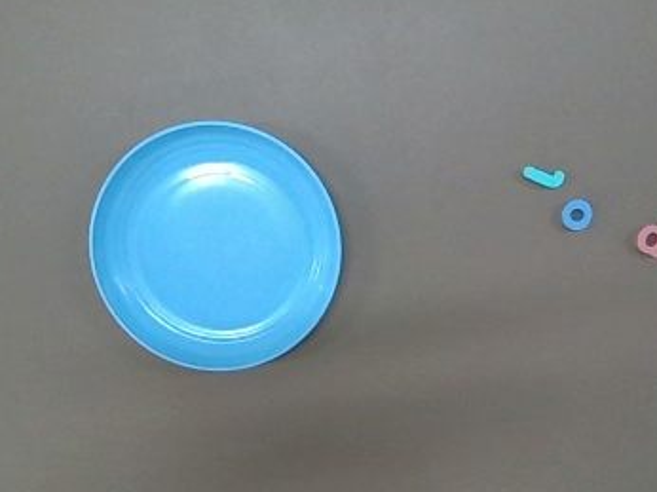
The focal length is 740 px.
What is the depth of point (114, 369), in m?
0.617
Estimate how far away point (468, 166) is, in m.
0.595
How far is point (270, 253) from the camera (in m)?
0.597
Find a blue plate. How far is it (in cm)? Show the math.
Location: (213, 244)
Endpoints: (88, 246), (342, 246)
Apparent span = 342 − 88 = 254 px
Actual span ≈ 20.0 cm
Distance from the camera = focal length × actual span ÷ apparent span = 740 × 20.0 ÷ 254 = 58.3 cm
